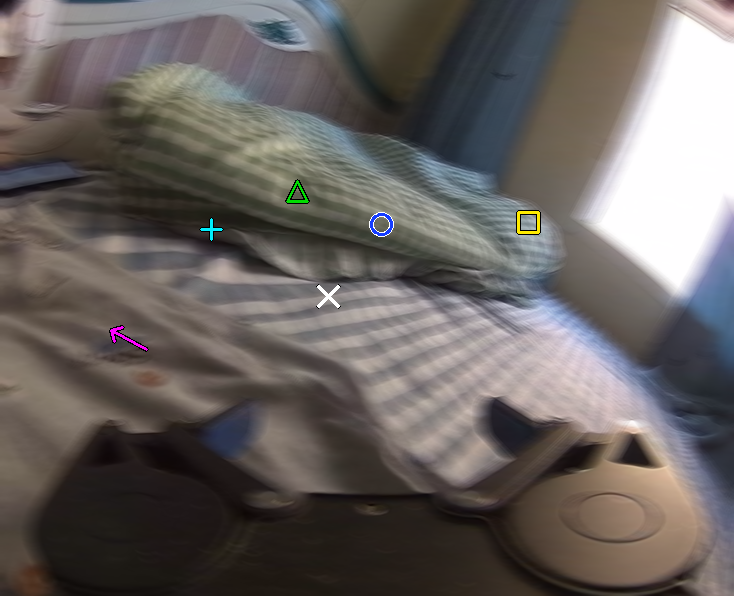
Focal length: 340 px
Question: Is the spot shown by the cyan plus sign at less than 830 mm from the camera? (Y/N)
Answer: Y

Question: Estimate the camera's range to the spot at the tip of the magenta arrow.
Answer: around 166 mm

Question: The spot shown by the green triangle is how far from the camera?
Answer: around 363 mm

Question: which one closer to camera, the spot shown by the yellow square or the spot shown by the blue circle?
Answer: the spot shown by the blue circle

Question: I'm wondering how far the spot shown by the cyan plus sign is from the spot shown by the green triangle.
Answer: around 102 mm

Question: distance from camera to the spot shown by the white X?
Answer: around 367 mm

